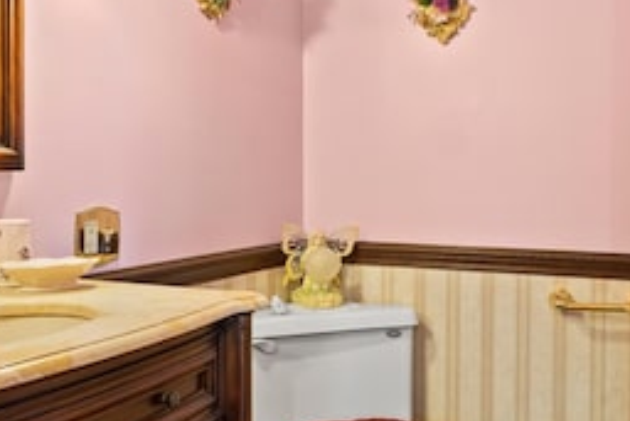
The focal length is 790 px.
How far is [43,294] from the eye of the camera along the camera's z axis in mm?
1586

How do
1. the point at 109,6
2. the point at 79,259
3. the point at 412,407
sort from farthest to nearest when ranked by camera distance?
the point at 412,407 > the point at 109,6 > the point at 79,259

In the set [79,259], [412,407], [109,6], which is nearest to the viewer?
[79,259]

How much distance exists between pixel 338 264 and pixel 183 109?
708 mm

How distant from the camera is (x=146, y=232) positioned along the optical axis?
2107 millimetres

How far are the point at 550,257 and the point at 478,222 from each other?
0.26 metres

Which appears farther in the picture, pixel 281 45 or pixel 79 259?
pixel 281 45

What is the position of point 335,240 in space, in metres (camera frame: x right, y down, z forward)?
(0.08, 0.10, 2.64)

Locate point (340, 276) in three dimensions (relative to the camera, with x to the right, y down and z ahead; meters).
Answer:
(0.10, 0.22, 2.66)

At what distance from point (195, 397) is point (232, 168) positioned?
1110 millimetres

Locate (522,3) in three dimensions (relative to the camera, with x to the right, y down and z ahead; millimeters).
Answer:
(650, -644, 2369)

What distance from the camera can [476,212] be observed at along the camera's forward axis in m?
2.49

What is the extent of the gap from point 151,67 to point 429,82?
901 mm

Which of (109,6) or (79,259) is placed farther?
(109,6)

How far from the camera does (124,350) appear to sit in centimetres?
118

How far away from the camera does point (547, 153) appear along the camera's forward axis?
7.75ft

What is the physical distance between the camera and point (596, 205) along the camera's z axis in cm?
230

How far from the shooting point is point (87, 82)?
6.35ft

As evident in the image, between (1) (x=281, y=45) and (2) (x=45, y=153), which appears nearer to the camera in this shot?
(2) (x=45, y=153)

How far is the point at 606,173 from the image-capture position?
2277 millimetres

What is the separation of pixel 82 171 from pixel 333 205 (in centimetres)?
102

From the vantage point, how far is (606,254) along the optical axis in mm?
2284

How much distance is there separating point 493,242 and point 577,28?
0.71 metres
